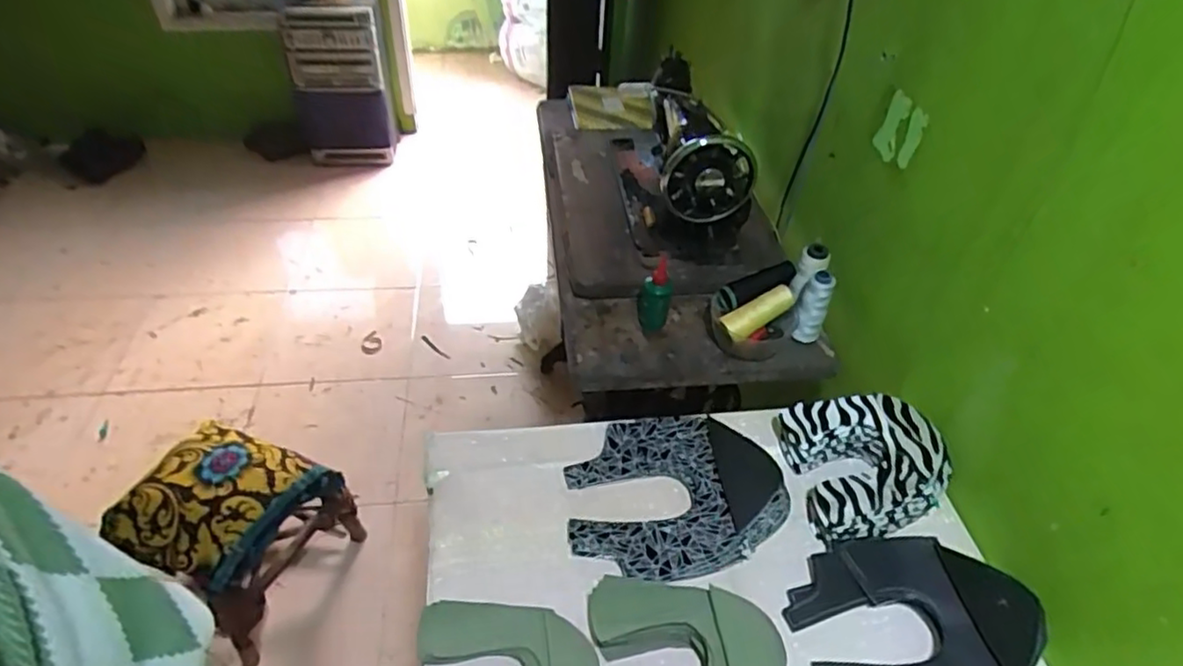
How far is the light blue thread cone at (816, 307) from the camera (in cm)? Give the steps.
Edge pixels: (823, 270), (802, 343)
Real span ≈ 10.9 cm
Span in the image = √((823 - 802)² + (343 - 270)²) = 76 px
Focal length ≈ 660 px
Distance = focal length × real span / span in the image = 660 × 10.9 / 76 = 94.7 cm
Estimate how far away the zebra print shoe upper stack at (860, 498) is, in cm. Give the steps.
Edge pixels: (839, 396), (894, 533)
Real span ≈ 17.2 cm
Span in the image = √((894 - 839)² + (533 - 396)²) = 148 px
Distance = focal length × real span / span in the image = 660 × 17.2 / 148 = 76.7 cm
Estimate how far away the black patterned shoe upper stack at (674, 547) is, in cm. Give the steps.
Edge pixels: (567, 487), (786, 487)
Real span ≈ 24.8 cm
Span in the image = 786 - 567 = 219 px
Distance = focal length × real span / span in the image = 660 × 24.8 / 219 = 74.7 cm
